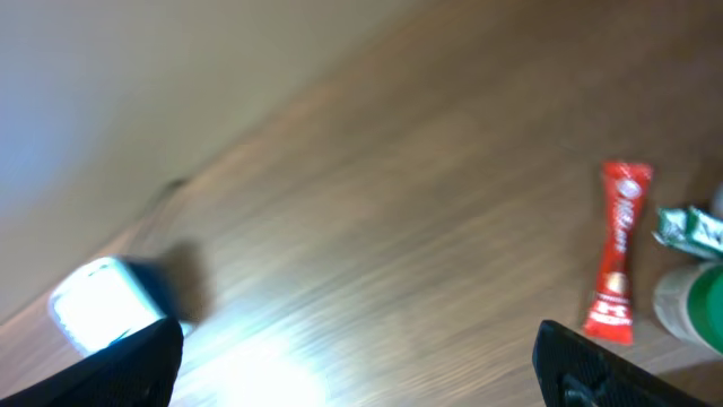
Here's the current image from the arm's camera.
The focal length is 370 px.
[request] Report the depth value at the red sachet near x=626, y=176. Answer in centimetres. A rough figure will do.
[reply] Approximately 34 cm
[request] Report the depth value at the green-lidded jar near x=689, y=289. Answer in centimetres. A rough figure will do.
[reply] Approximately 27 cm
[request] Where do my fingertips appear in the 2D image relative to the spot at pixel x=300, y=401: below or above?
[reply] Above
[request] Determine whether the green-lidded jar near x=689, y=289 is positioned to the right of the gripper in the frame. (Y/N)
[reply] Y
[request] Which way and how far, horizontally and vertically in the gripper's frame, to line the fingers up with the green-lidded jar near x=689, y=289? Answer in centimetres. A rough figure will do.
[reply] Right: 24 cm, down: 10 cm
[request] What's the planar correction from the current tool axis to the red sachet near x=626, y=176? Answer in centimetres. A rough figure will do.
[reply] Right: 25 cm, down: 5 cm
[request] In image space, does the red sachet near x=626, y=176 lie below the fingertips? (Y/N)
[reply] N
